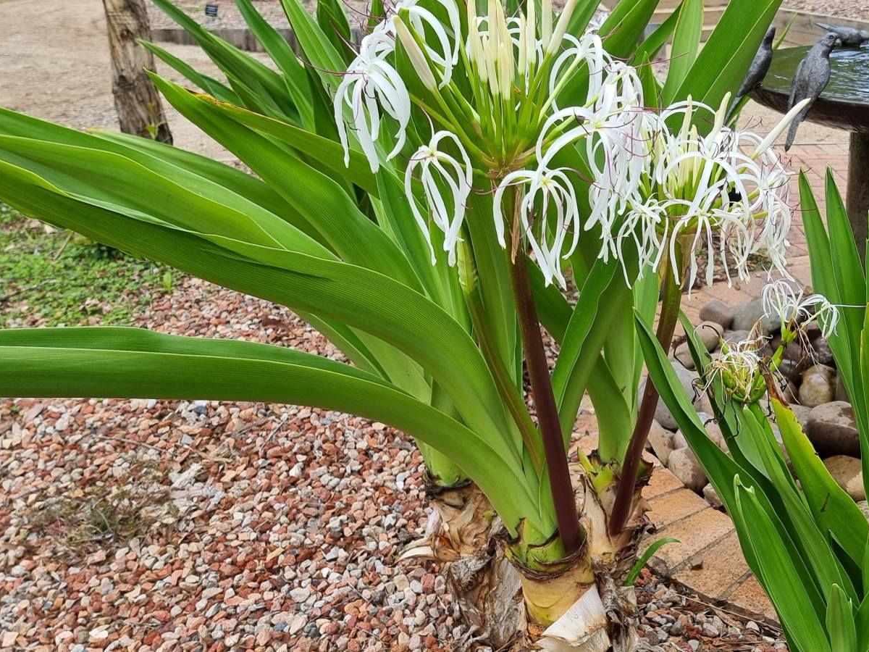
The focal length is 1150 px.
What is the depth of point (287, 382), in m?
1.208
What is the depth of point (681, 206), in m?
1.279
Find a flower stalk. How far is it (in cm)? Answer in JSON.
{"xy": [544, 404], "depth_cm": 140.7}
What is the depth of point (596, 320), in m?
1.517
